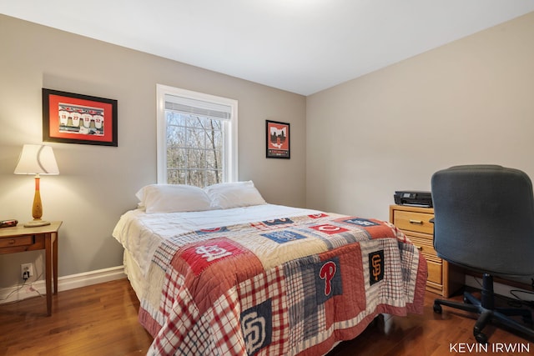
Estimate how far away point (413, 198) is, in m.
2.393
